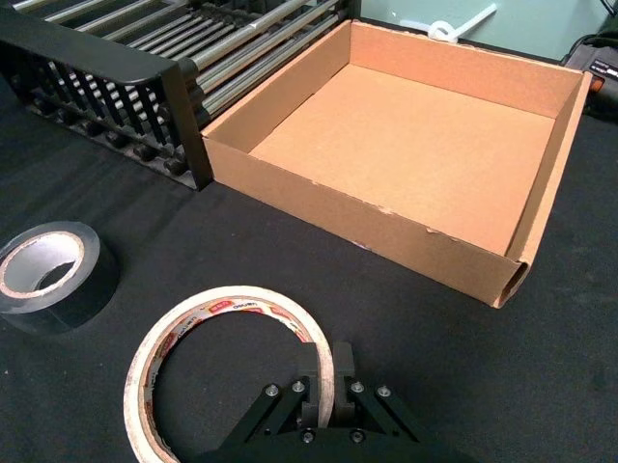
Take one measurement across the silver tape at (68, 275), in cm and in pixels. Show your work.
Physical size ≈ 6.2 cm
Opposite edges: (59, 222), (59, 332)
Size in pixels = 332 - 222 = 110 px
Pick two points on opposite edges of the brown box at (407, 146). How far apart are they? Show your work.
Physical size ≈ 19.9 cm
Opposite edges: (248, 94), (554, 194)
Size in pixels = √((554 - 248)² + (194 - 94)²) = 322 px
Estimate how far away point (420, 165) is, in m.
0.270
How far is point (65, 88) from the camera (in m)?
0.312
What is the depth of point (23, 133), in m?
0.319
